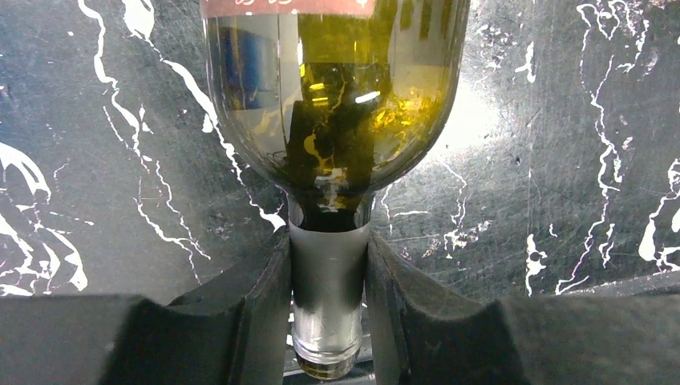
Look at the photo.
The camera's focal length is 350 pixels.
What distance is the point at <318, 329> from the camera at? Answer in a sentence. I'd estimate 13.1 centimeters.
What distance is the point at <243, 95> from the camera at? Answer in a sentence. I'd estimate 9.1 centimeters.
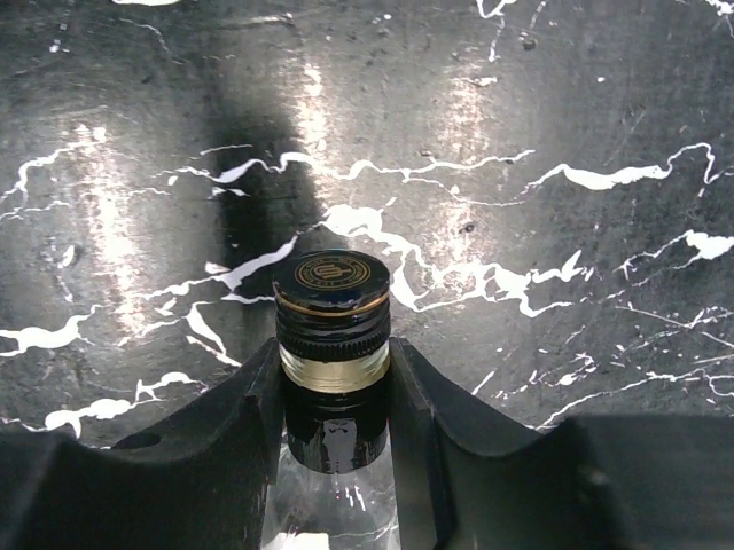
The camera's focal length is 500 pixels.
What distance is the point at <395, 127> from the camera at? Answer in a sentence. I'd estimate 16.4 centimeters.
What distance is the point at <395, 415> from the camera at? Answer in a sentence. I'd estimate 8.4 centimeters.
